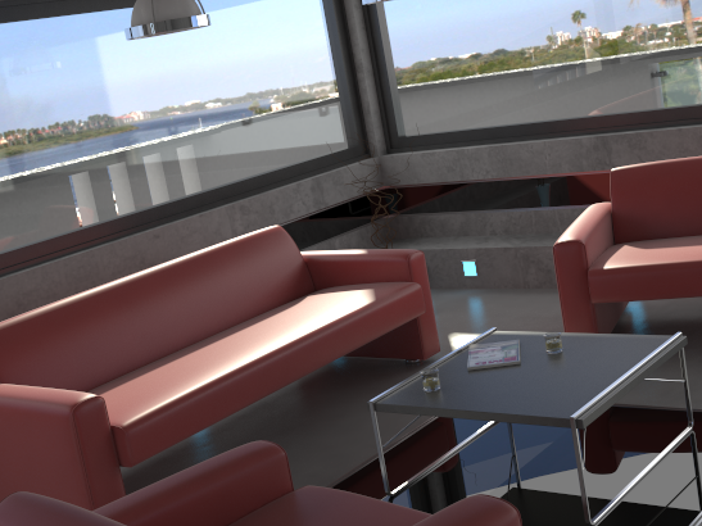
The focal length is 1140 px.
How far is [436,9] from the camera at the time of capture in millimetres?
8456

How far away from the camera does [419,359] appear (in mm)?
6574

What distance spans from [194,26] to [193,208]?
2.61 metres

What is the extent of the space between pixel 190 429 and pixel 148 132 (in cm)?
280

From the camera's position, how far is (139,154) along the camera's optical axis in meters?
7.19

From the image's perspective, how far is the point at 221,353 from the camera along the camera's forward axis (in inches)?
220

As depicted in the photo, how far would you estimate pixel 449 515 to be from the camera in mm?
2954

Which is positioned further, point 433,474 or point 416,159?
point 416,159

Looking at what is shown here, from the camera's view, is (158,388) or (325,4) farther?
(325,4)

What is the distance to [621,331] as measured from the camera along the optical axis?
6.57m

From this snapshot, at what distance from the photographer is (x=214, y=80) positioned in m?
7.73

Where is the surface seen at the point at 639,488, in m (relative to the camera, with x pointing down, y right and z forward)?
(0.88, 1.13, 4.50)

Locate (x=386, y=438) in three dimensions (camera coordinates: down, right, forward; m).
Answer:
(0.85, 0.17, 5.53)

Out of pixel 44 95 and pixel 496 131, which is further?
pixel 496 131

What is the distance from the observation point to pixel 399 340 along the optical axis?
6.62 metres

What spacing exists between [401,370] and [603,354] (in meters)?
1.92

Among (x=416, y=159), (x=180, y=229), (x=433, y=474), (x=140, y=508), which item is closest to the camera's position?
(x=140, y=508)

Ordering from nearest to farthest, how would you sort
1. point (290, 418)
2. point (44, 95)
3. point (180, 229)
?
point (290, 418)
point (44, 95)
point (180, 229)

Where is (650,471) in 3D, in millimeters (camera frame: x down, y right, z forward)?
(842, 1207, 4639)

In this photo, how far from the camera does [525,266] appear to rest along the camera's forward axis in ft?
25.9

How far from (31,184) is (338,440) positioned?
2.42 metres

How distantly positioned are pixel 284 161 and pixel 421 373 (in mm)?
3782

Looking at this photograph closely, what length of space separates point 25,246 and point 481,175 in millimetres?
3456
